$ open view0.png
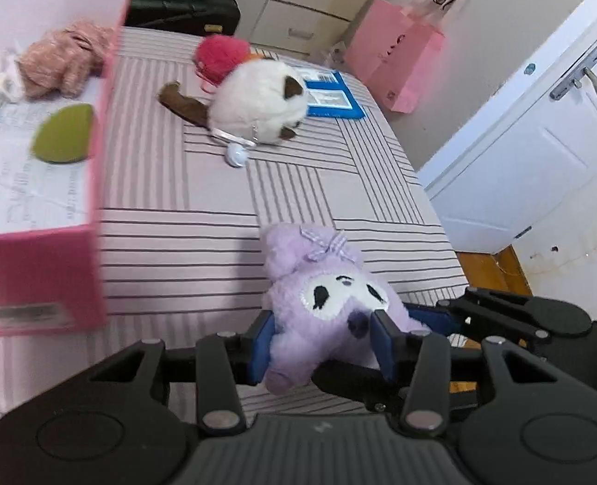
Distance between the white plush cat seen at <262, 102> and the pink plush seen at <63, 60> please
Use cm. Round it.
approx 17 cm
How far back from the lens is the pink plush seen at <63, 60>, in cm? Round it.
Roughly 20 cm.
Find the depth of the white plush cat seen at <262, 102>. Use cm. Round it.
That's 26 cm.
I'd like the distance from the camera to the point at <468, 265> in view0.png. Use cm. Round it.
It's roughly 151 cm from the lens.
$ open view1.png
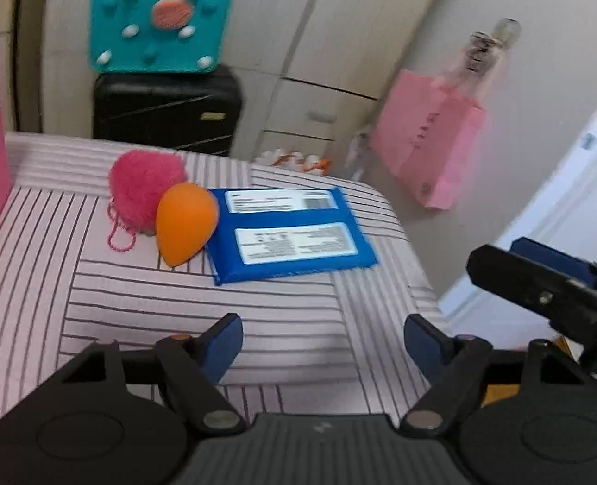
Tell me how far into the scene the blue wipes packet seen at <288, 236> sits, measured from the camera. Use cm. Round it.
That's 26 cm.
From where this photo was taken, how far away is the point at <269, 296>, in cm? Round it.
It's about 24 cm away.
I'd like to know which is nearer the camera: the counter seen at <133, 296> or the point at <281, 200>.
The closer one is the counter seen at <133, 296>.
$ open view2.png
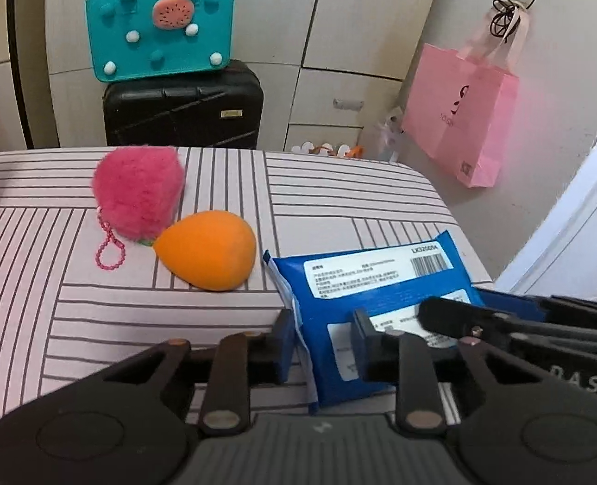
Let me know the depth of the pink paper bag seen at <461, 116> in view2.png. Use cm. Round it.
I'd estimate 67 cm.
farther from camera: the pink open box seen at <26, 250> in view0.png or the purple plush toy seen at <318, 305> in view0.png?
The purple plush toy is farther.
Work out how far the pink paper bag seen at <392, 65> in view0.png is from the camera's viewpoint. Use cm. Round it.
Roughly 86 cm from the viewpoint.
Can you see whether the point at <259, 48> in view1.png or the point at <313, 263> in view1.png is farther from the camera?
The point at <259, 48> in view1.png is more distant.
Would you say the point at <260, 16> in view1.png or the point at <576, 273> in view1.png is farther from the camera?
Probably the point at <260, 16> in view1.png.
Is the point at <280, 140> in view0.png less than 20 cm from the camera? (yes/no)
No.
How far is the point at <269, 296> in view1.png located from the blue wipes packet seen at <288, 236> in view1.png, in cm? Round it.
Roughly 5 cm in a straight line.
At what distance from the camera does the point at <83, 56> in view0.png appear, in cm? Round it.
The camera is 22 cm from the point at <83, 56> in view0.png.
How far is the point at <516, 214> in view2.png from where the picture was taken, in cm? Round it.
Approximately 62 cm.
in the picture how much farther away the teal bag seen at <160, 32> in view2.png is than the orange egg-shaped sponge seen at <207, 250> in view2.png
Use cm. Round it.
Roughly 39 cm farther from the camera.
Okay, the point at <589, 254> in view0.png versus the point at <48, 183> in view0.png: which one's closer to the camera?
It's the point at <48, 183> in view0.png.
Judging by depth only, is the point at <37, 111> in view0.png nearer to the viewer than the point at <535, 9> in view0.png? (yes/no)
Yes.
